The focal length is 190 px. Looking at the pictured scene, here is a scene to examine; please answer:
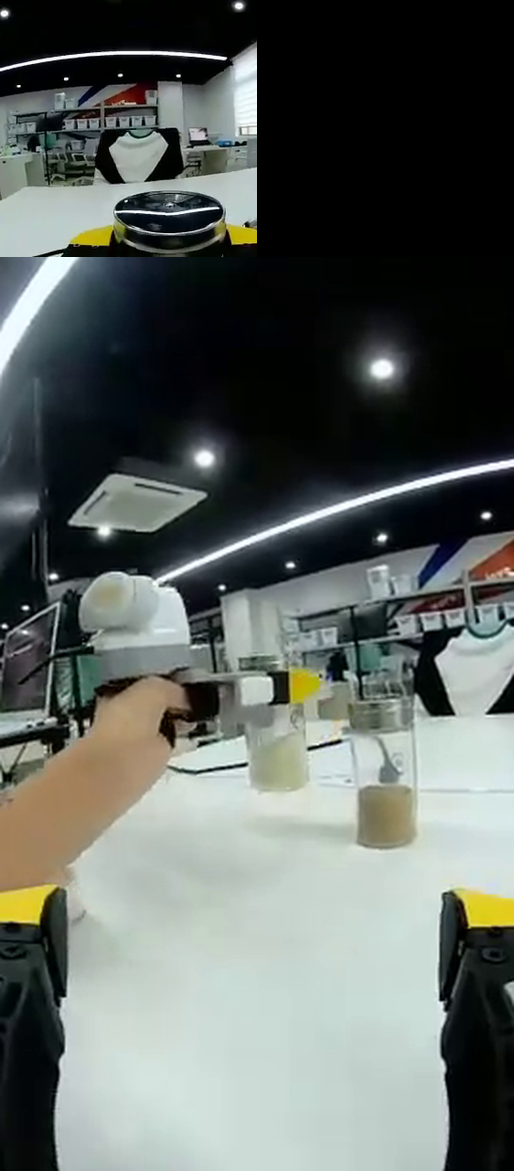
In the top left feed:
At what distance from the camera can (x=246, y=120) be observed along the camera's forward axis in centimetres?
323.1

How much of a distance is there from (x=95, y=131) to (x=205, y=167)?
2893 mm

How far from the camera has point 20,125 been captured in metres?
4.788

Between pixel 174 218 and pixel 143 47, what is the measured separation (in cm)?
421.4

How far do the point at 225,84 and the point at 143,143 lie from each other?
12.657 ft

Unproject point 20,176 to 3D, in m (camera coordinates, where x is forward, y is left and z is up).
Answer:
(2.854, 1.884, -0.740)

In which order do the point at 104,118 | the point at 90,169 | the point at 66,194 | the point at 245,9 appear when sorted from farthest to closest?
the point at 104,118, the point at 90,169, the point at 245,9, the point at 66,194

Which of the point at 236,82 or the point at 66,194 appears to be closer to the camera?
the point at 66,194

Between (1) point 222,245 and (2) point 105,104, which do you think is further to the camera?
(2) point 105,104

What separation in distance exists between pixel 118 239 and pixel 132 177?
879 mm

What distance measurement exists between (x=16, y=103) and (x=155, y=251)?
5.927m

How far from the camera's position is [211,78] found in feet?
15.445

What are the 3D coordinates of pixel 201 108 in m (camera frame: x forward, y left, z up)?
(5.123, -2.032, 0.588)

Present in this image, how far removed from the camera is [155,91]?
5.100 meters

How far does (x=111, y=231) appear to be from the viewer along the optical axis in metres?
0.098

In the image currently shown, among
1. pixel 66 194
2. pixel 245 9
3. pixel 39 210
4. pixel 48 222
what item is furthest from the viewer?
pixel 245 9

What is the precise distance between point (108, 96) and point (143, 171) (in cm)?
452.6

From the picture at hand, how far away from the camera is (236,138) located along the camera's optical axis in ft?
11.874

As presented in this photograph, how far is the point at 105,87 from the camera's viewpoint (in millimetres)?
5317

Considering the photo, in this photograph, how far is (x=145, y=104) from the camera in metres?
5.015

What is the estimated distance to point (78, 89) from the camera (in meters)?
5.326

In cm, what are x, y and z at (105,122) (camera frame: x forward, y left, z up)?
(494.8, 59.1, 16.7)

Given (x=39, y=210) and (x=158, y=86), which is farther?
(x=158, y=86)
